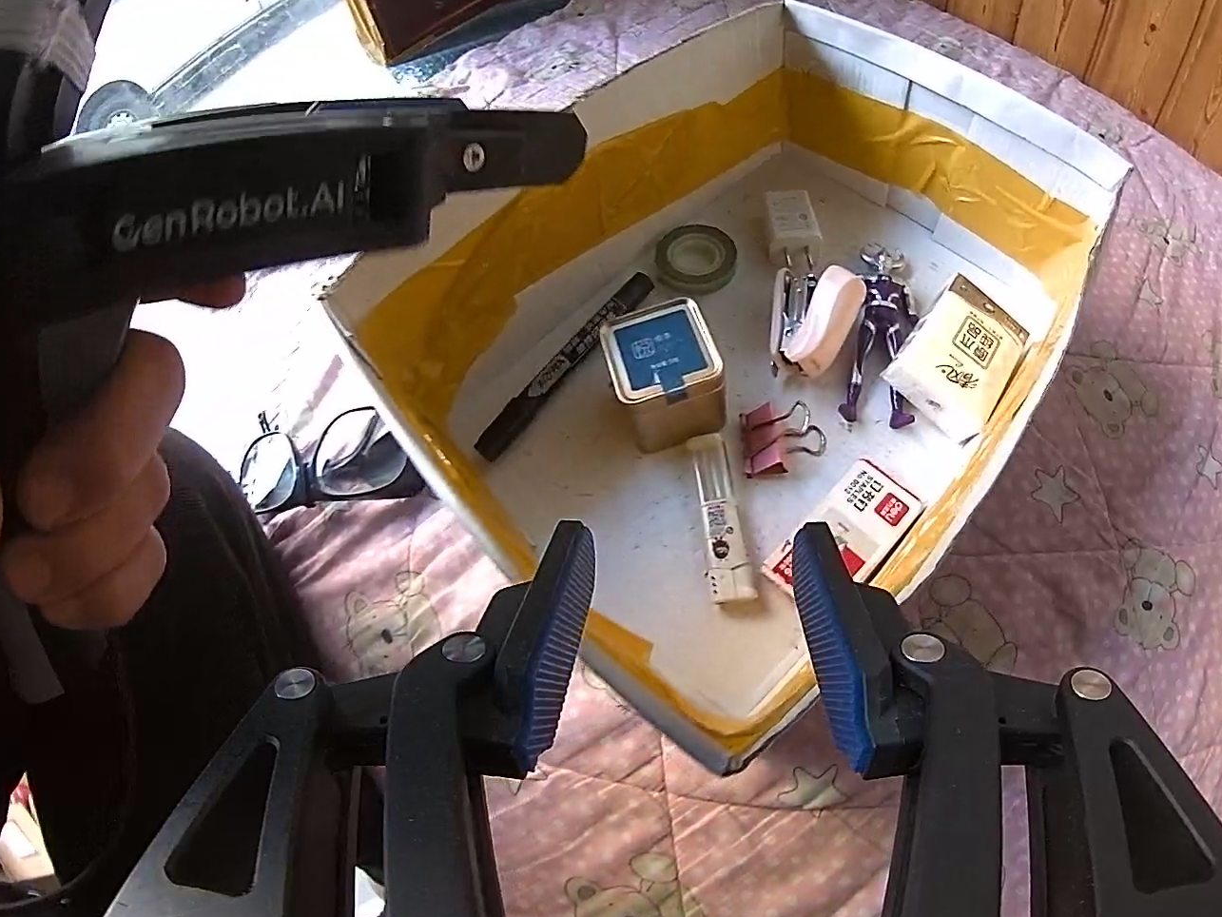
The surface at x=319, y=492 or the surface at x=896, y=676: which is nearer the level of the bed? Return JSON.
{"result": "surface at x=319, y=492"}
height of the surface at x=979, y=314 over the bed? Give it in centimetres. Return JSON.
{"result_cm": 3.1}
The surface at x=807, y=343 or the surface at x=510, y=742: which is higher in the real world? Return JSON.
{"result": "surface at x=510, y=742"}
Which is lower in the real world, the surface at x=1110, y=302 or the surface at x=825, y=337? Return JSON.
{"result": "surface at x=1110, y=302"}
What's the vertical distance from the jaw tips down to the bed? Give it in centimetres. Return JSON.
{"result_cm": 13.4}
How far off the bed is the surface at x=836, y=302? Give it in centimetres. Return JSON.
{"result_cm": 3.3}
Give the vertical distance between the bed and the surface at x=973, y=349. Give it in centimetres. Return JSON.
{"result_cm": 3.1}
